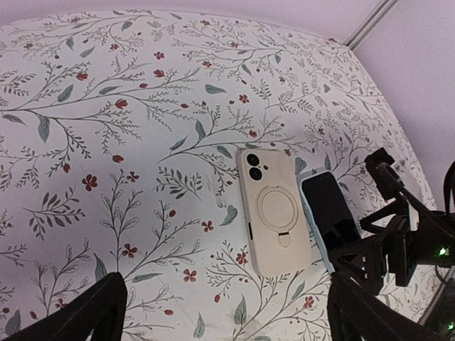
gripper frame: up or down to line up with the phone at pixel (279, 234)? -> Down
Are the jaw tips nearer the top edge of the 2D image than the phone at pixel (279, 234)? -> No
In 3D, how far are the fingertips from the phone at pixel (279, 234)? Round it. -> Around 7 inches
